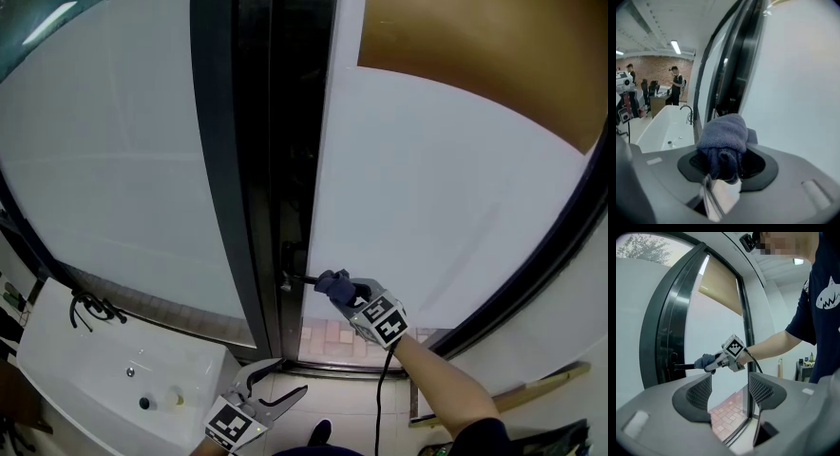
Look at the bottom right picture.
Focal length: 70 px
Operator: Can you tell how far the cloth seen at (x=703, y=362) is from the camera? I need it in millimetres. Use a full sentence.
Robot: From the lens, the cloth seen at (x=703, y=362) is about 267 millimetres away.
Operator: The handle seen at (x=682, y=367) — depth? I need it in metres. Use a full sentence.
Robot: The camera is separated from the handle seen at (x=682, y=367) by 0.243 metres.
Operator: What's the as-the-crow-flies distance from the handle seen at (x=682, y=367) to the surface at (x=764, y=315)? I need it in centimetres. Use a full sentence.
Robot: A string stretched from the handle seen at (x=682, y=367) to the surface at (x=764, y=315) would measure 97.0 centimetres.
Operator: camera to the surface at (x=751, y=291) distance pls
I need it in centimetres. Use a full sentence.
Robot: Looking through the camera, the surface at (x=751, y=291) is about 83.2 centimetres away.
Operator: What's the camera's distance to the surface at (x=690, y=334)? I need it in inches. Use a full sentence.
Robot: Measured from the camera, the surface at (x=690, y=334) is 13.1 inches away.
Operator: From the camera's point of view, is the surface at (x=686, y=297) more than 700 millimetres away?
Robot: No
